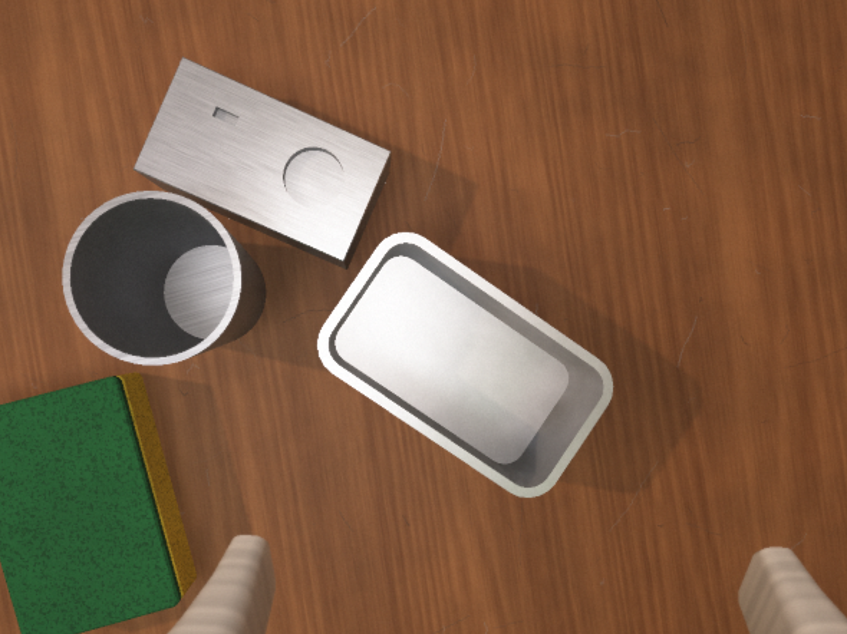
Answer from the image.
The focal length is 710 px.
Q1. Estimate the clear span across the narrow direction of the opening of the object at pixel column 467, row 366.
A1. 6.2 centimetres

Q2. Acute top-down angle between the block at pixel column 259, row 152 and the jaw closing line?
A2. 23°

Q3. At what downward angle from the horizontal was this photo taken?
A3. 86°

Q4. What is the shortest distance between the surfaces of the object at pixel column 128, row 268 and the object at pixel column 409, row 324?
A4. 3.2 centimetres

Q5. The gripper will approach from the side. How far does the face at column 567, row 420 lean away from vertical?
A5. 0°

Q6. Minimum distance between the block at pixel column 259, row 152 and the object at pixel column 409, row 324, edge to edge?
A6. 1.0 centimetres

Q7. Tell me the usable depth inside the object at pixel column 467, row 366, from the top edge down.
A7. 5.7 centimetres

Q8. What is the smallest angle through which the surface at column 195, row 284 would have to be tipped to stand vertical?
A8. 90°

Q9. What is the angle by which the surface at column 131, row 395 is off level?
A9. 89°

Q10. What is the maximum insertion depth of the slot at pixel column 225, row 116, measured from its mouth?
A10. 0.4 centimetres

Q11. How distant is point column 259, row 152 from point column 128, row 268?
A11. 7.7 centimetres

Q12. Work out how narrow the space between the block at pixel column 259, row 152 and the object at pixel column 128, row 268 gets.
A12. 0.9 centimetres

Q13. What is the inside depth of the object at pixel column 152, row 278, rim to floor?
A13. 9.8 centimetres

